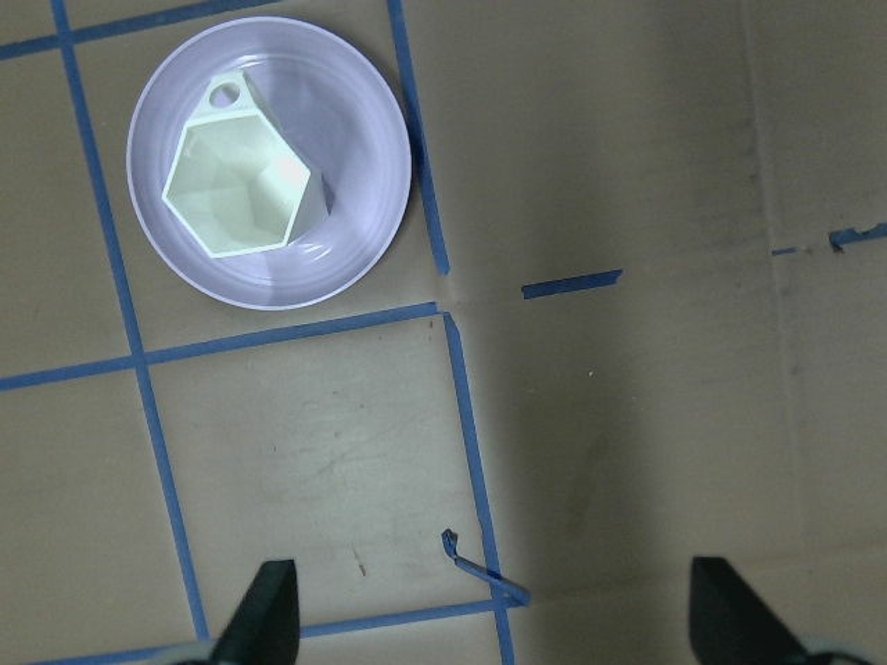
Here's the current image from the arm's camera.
- forward reach from fingertips to the plate near (352,229): 32.2 centimeters
- forward reach from fingertips to the cup near (234,184): 30.0 centimeters
- the plate near (352,229) offset left or right of the gripper: left by 8.2 centimeters
- the cup near (234,184) lateral side relative to the gripper: left
